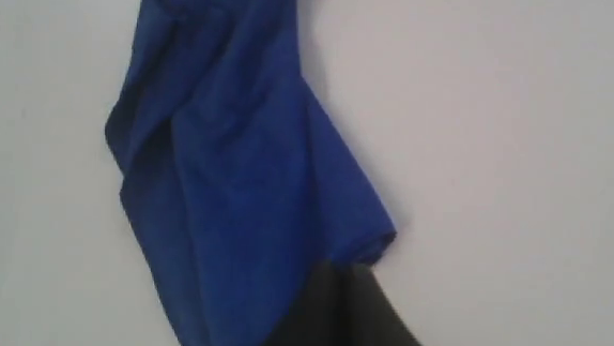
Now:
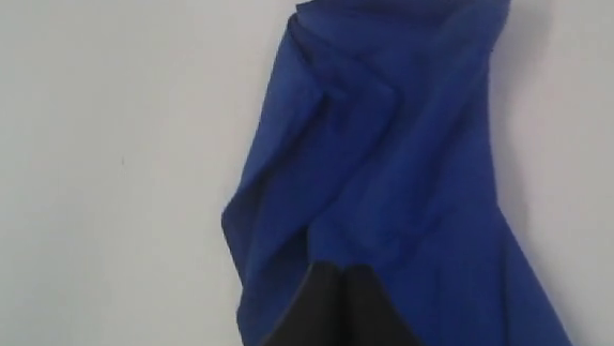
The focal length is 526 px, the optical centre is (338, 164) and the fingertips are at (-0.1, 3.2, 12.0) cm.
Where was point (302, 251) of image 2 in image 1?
[167, 137]
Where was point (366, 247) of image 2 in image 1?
[209, 123]
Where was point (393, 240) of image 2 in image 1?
[232, 116]
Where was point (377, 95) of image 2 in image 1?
[213, 17]
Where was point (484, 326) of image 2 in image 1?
[298, 161]
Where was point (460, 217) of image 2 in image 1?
[276, 89]
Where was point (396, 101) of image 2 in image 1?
[227, 19]
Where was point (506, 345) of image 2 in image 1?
[313, 169]
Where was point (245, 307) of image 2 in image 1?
[126, 189]
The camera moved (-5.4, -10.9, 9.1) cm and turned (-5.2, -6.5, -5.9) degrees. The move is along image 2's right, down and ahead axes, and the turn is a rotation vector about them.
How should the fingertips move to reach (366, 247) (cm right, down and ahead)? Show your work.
Match in image 1: (209, 123)
Lens distortion: small
Corrected for the turn = (209, 123) rotated by (5.2, 6.5, 5.9) degrees = (277, 66)
Parallax in y = 66 − 247 = -181 px
Pixels from centre = 66 − 164 = -98 px
Depth = (focal length × move down − pixels from centre × move ahead) ÷ parallax = (526 × (-10.9) − (-98) × 9.1) ÷ (-181) = (-5733.4 − (-891.8)) ÷ (-181) = -4841.6 ÷ (-181) = 26.7 cm
Right of the camera = (x − centre x) × depth ÷ focal length = (366 − 338) × 26.7 ÷ 526 = 1.4 cm
Down from the camera = (y − centre y) × depth ÷ focal length = (247 − 164) × 26.7 ÷ 526 = 4.2 cm
From the fingertips = (right, down, depth) − fingertips = (1.4, 4.2, 26.7) − (-0.1, 3.2, 12.0) = (1.5, 1.0, 14.7) cm
Would the fingertips close on that exact spot? no
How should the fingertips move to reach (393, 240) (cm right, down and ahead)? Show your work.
Match in image 1: (232, 116)
Lens distortion: small
Corrected for the turn = (232, 116) rotated by (5.2, 6.5, 5.9) degrees = (300, 61)
Parallax in y = 61 − 240 = -179 px
Pixels from centre = 61 − 164 = -103 px
Depth = (focal length × move down − pixels from centre × move ahead) ÷ parallax = (526 × (-10.9) − (-103) × 9.1) ÷ (-179) = (-5733.4 − (-937.3)) ÷ (-179) = -4796.1 ÷ (-179) = 26.8 cm
Right of the camera = (x − centre x) × depth ÷ focal length = (393 − 338) × 26.8 ÷ 526 = 2.8 cm
Down from the camera = (y − centre y) × depth ÷ focal length = (240 − 164) × 26.8 ÷ 526 = 3.9 cm
From the fingertips = (right, down, depth) − fingertips = (2.8, 3.9, 26.8) − (-0.1, 3.2, 12.0) = (2.9, 0.7, 14.8) cm
Would the fingertips close on that exact spot? no
